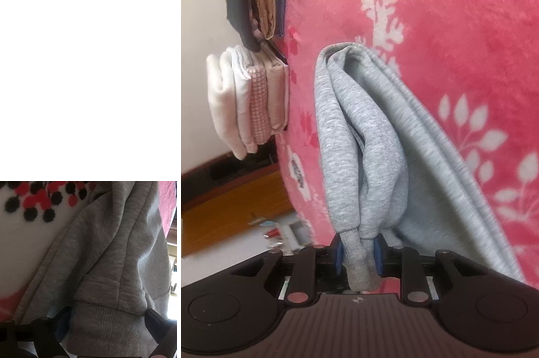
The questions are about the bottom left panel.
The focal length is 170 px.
What's the z-distance of the wide ribbed cuff seen at (107, 330) from the camera, in centimetres?
11.2 cm.

Estimate the distance from the camera to the point at (79, 337). Report lengths in centimetres.
11.2 cm.

Find how much deeper the point at (114, 339) is than the point at (35, 326) in this image. Report lengths in centimetres.
2.3 cm.

Which is closer to where the photo was taken from, the point at (4, 261) or the point at (58, 297)?
The point at (4, 261).

